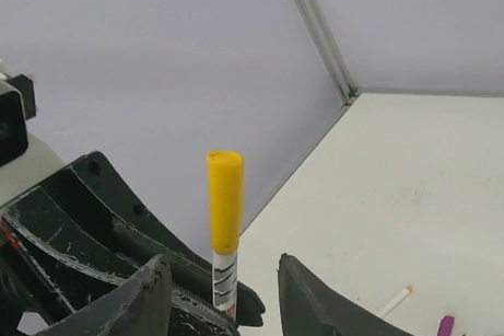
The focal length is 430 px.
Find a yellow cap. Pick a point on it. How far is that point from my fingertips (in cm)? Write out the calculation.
Where the fingertips would meet: pixel (225, 265), depth ~ 14.9 cm
Yellow cap: pixel (225, 165), depth ~ 13.6 cm
Ahead = object depth - fingertip depth = 13.6 - 14.9 = -1.3 cm
Right of the fingertips ~ 0.0 cm
Down from the fingertips ~ -3.3 cm
Straight-line distance = sqrt(ahead**2 + right**2 + down**2) = sqrt((-1.3)**2 + 0.0**2 + (-3.3)**2) = 3.5 cm
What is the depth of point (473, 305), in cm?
50.8
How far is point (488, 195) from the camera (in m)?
0.594
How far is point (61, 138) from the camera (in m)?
0.670
